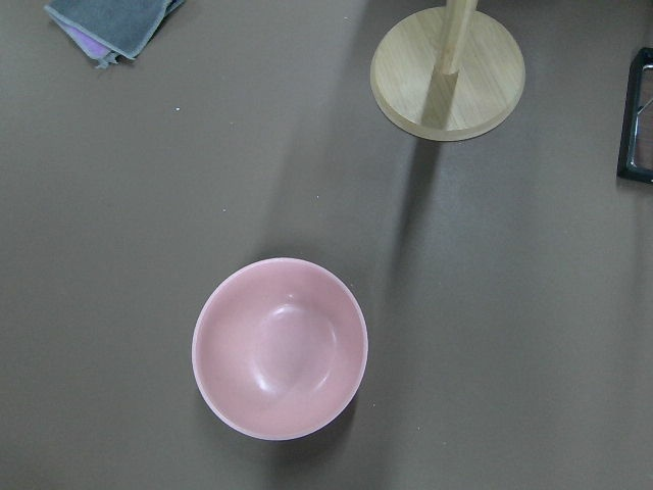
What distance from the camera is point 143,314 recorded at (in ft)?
1.418

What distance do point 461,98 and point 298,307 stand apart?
0.253 metres

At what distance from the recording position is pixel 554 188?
0.431m

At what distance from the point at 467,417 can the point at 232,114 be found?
362mm

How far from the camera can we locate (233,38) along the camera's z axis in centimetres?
51.7

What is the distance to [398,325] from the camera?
1.343ft

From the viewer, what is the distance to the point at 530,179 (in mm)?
435

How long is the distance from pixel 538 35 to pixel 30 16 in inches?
22.62

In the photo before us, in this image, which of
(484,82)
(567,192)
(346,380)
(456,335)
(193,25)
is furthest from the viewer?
(193,25)

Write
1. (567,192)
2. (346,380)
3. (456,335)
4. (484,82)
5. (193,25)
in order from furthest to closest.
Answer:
(193,25) > (484,82) > (567,192) > (456,335) > (346,380)

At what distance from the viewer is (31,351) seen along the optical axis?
0.431 meters

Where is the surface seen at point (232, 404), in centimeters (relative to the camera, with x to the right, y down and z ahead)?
(-7.5, 12.6, 36.9)

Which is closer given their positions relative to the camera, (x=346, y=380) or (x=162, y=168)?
(x=346, y=380)

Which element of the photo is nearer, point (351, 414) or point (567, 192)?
point (351, 414)

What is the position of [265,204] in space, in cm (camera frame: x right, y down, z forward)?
(-6.0, -3.7, 45.4)

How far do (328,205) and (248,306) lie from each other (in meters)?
0.121

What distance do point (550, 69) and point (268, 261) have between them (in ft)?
1.110

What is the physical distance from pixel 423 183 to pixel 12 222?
1.347 ft

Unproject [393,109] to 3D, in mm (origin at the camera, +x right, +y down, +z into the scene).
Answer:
(64, -130, 460)

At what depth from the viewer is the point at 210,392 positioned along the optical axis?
0.360 meters

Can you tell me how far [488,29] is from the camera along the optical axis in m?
0.475

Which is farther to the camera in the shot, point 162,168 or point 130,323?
point 162,168

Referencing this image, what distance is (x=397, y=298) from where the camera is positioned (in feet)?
1.364
